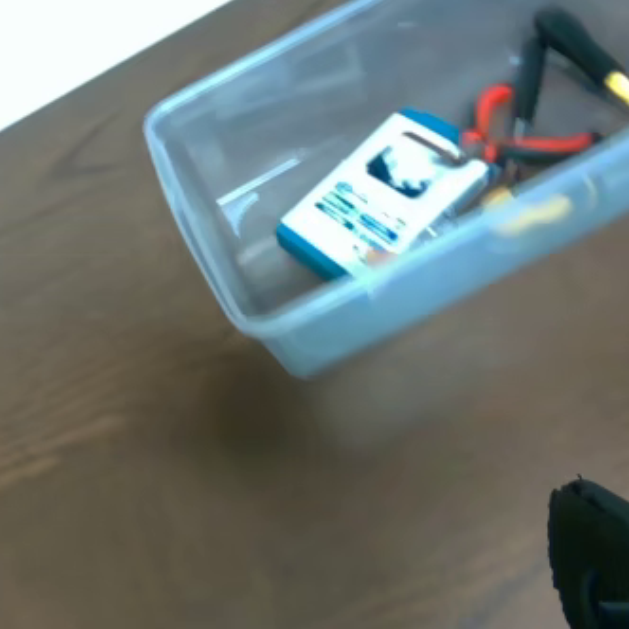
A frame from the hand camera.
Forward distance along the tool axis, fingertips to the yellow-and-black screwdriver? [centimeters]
38.7
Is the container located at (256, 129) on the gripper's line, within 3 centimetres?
Yes.
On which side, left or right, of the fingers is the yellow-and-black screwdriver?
right
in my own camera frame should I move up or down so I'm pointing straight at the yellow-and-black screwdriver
up
